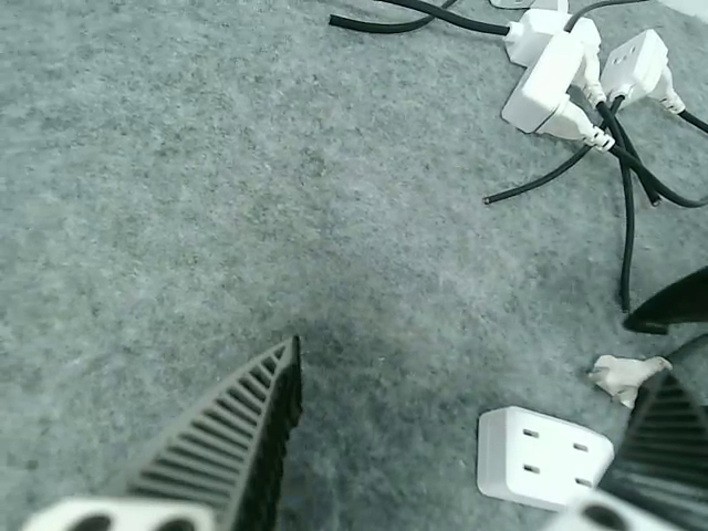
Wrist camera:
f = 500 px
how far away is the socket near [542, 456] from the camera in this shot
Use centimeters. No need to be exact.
17 centimeters.

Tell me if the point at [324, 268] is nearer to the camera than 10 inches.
Yes.

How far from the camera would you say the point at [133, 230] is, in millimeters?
177 millimeters.

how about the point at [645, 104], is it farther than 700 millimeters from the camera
No.

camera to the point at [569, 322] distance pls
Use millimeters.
231 millimeters.

